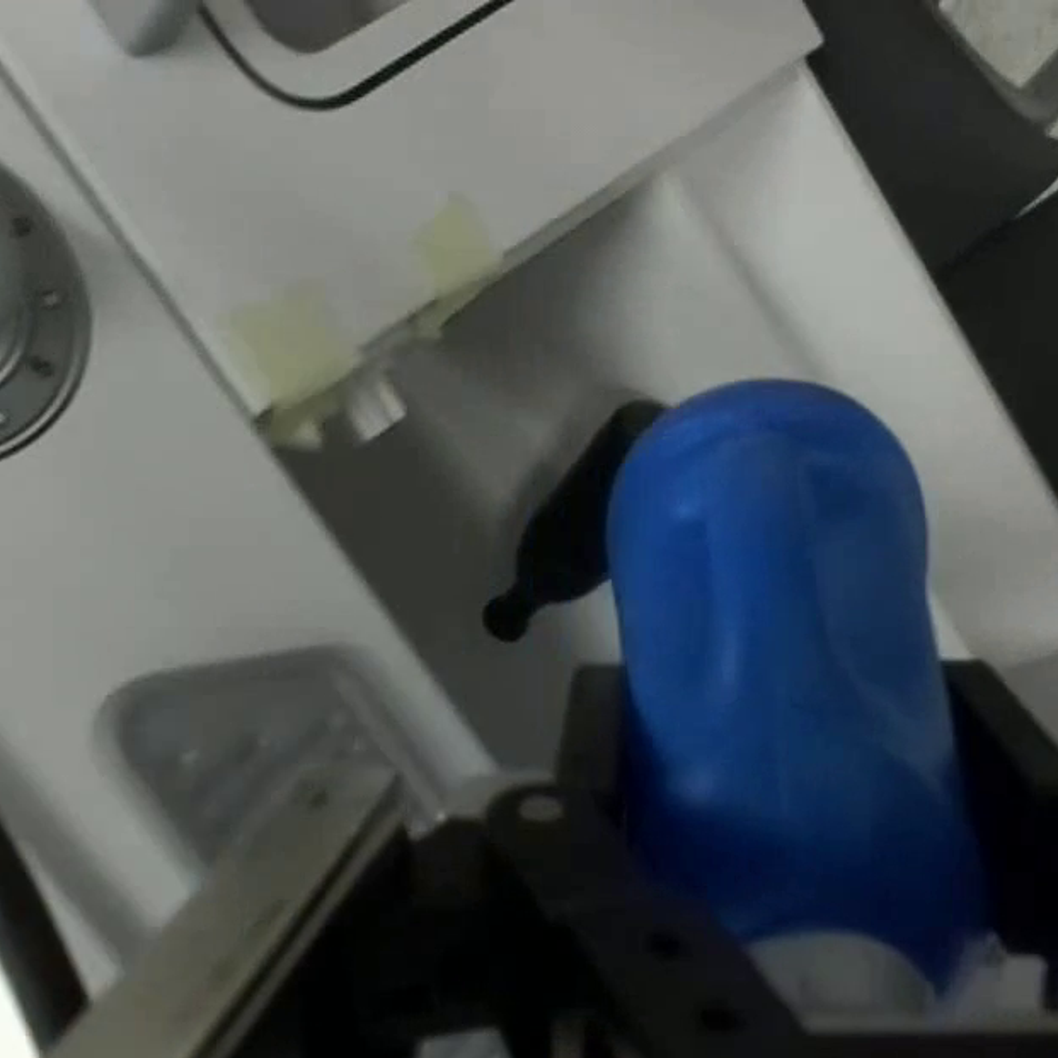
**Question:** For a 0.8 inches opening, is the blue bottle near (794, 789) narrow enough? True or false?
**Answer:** false

